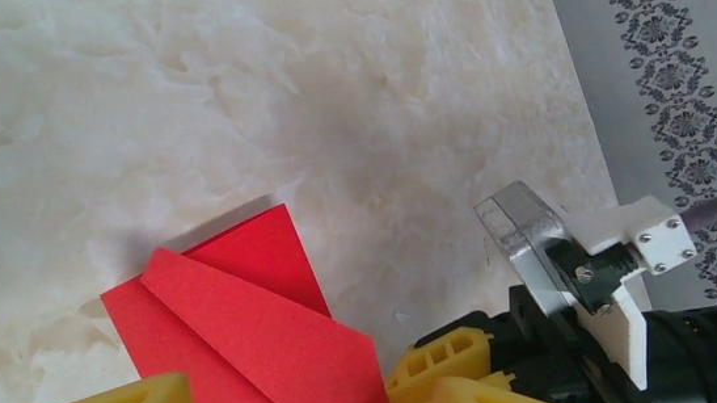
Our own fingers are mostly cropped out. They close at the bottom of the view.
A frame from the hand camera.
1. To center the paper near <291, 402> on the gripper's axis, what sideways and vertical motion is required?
0.8 cm to the left, 10.1 cm down.
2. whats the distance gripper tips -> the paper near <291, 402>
Roughly 14.0 cm.
